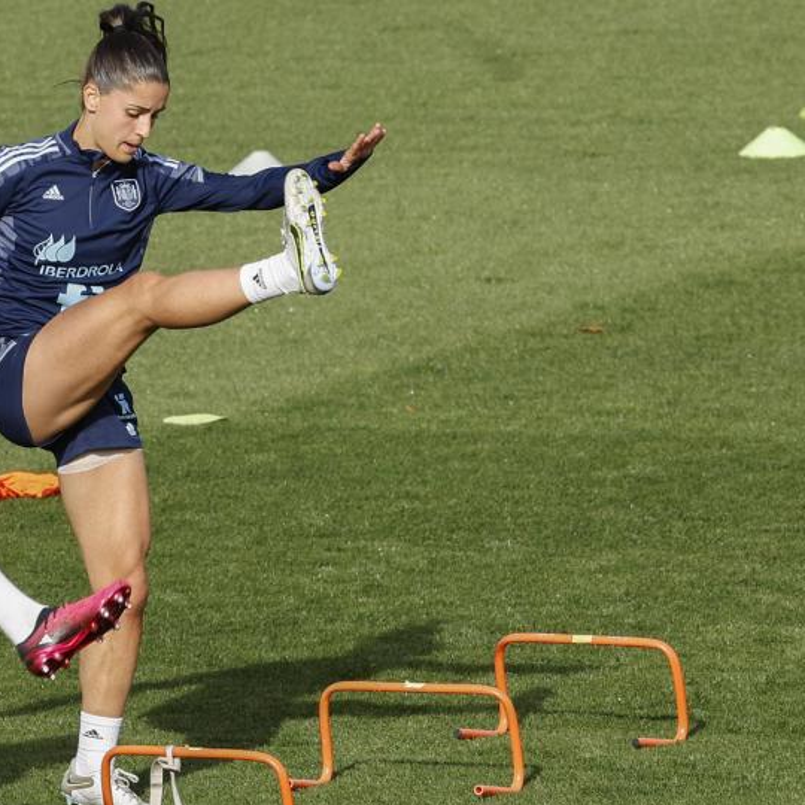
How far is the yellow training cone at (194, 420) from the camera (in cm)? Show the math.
Edges: (162, 422), (225, 418)
Actual span: about 36.1 cm
Apparent span = sqrt((225 - 162)^2 + (422 - 418)^2) = 63 px
Focal length: about 4950 px
Depth = focal length * actual span / apparent span = 4950 * 36.1 / 63 = 2836.4 cm
